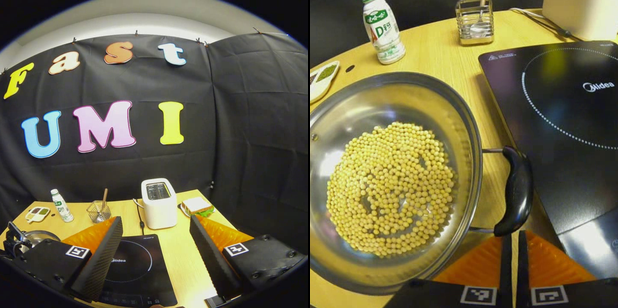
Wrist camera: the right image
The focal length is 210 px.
<question>how far away is the white toaster @ [584, 6] from the small bottle @ [381, 27]</question>
<answer>0.404m</answer>
<question>how far away is the black induction cooktop @ [609, 127] from the spot at pixel [572, 165]</question>
<answer>0.066m</answer>
<question>how far away is the spot at pixel [576, 289] from the spot at pixel [583, 278]</question>
<answer>0.015m</answer>
<question>how far away is the spot at pixel [607, 104] from the spot at pixel [439, 178]</question>
<answer>0.211m</answer>
<question>how far away is the spot at pixel [505, 275] from the spot at pixel [523, 81]</question>
<answer>0.223m</answer>
<question>How big is the depth gap between the black induction cooktop @ [609, 127] and the spot at pixel [583, 278]?</question>
<answer>0.101m</answer>
<question>The spot at pixel [607, 104] vs the small bottle @ [381, 27], which is nearer the lens?</question>
<answer>The spot at pixel [607, 104]</answer>
<question>I'd like the distance from the camera to the white toaster @ [584, 6].</question>
<answer>0.247m</answer>
